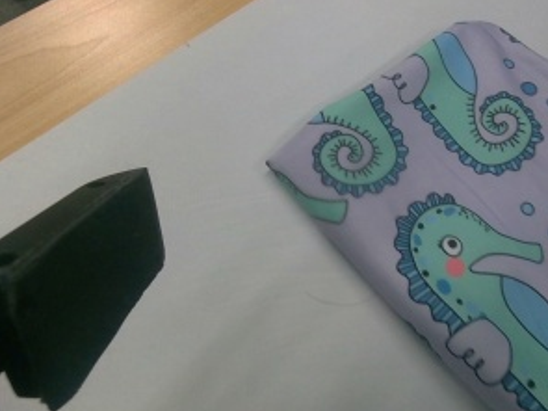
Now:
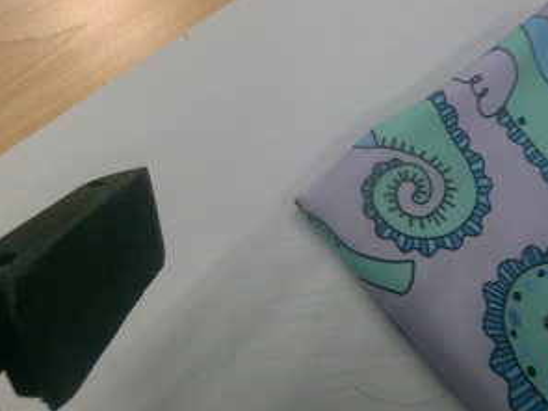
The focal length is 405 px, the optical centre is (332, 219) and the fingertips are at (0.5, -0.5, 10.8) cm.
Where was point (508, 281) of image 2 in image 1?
[414, 216]
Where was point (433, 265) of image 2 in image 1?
[361, 203]
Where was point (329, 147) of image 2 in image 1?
[293, 126]
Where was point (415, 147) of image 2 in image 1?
[351, 123]
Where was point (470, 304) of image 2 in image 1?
[386, 230]
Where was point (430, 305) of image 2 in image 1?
[358, 232]
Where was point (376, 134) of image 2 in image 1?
[323, 114]
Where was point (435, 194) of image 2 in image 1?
[365, 156]
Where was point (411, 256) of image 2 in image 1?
[345, 197]
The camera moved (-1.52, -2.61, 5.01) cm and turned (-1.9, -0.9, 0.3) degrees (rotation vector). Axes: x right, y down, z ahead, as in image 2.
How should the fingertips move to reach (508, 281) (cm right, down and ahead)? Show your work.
Match in image 1: (414, 216)
Lens distortion: small
With the camera's turn undone = (414, 216) rotated by (1.9, 0.9, -0.3) degrees = (421, 202)
Disparity in x = 421 - 508 = -87 px
Pixels from centre = 421 - 332 = 89 px
Depth = (focal length * move right - pixels from centre * move ahead) / disparity = (405 * (-1.52) - 89 * 5.01) / (-87) = (-615.6 - 445.89) / (-87) = -1061.49 / (-87) = 12.2 cm
Right of the camera = (x - centre x) * depth / focal length = (508 - 332) * 12.2 / 405 = 5.3 cm
Down from the camera = (y - centre y) * depth / focal length = (281 - 219) * 12.2 / 405 = 1.9 cm
From the fingertips = (right, down, depth) - fingertips = (5.3, 1.9, 12.2) - (0.5, -0.5, 10.8) = (4.8, 2.4, 1.4) cm
Would the fingertips close on that exact spot? no
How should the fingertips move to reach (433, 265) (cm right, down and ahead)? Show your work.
Match in image 1: (361, 203)
Lens distortion: small
With the camera's turn undone = (361, 203) rotated by (1.9, 0.9, -0.3) degrees = (367, 189)
Disparity in y = 189 - 265 = -76 px
Pixels from centre = 189 - 219 = -30 px
Depth = (focal length * move down - pixels from centre * move ahead) / disparity = (405 * (-2.61) - (-30) * 5.01) / (-76) = (-1057.05 - (-150.3)) / (-76) = -906.75 / (-76) = 11.9 cm
Right of the camera = (x - centre x) * depth / focal length = (433 - 332) * 11.9 / 405 = 3.0 cm
Down from the camera = (y - centre y) * depth / focal length = (265 - 219) * 11.9 / 405 = 1.4 cm
From the fingertips = (right, down, depth) - fingertips = (3.0, 1.4, 11.9) - (0.5, -0.5, 10.8) = (2.5, 1.9, 1.1) cm
Would the fingertips close on that exact spot? no
